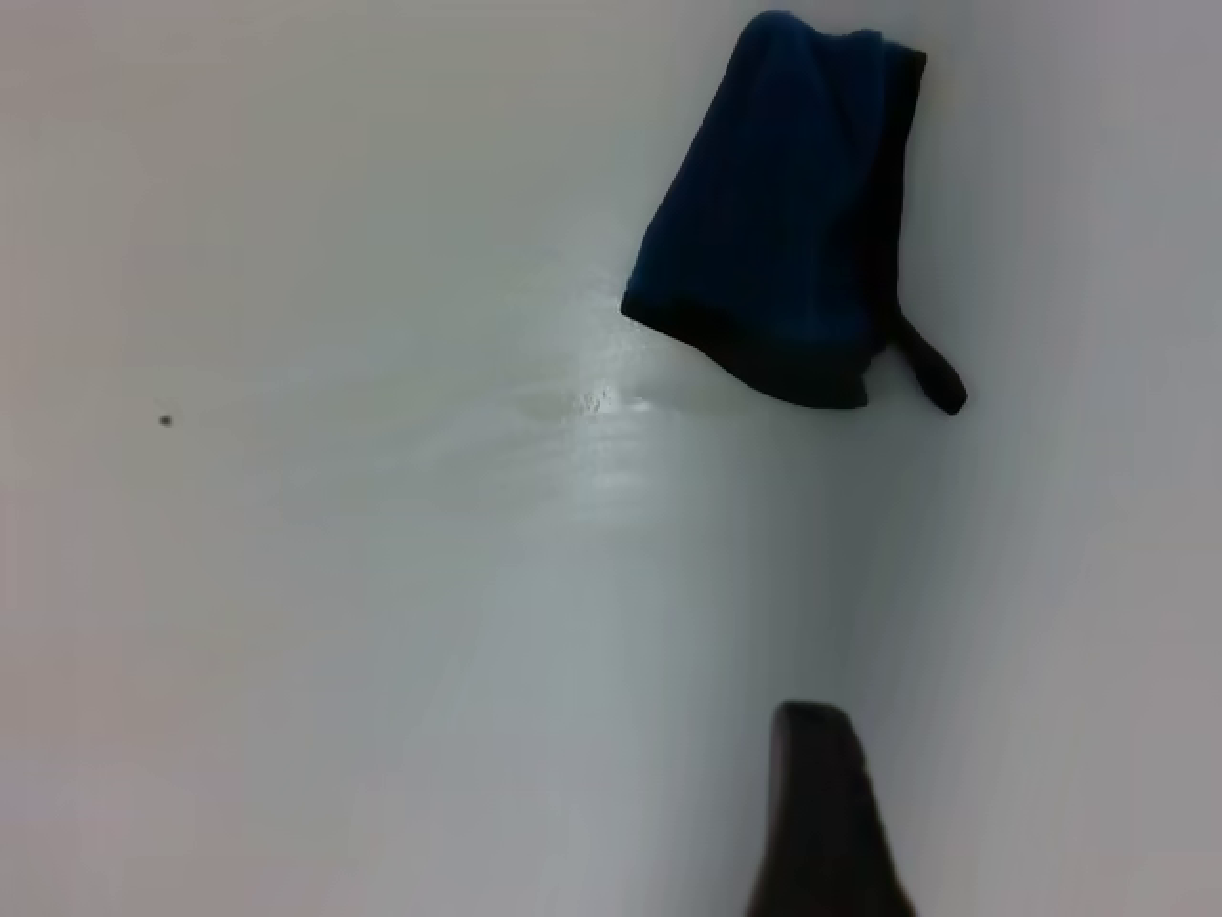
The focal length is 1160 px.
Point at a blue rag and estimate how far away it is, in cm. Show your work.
Pixel: (766, 268)
Endpoints: (778, 395), (899, 47)
Size in the image = sqrt((899 - 778)^2 + (395 - 47)^2) = 368 px
True size: about 12.9 cm
Depth = focal length * true size / size in the image = 1160 * 12.9 / 368 = 40.7 cm
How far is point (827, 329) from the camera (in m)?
0.430
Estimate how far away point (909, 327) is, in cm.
43.2
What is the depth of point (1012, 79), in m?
0.418
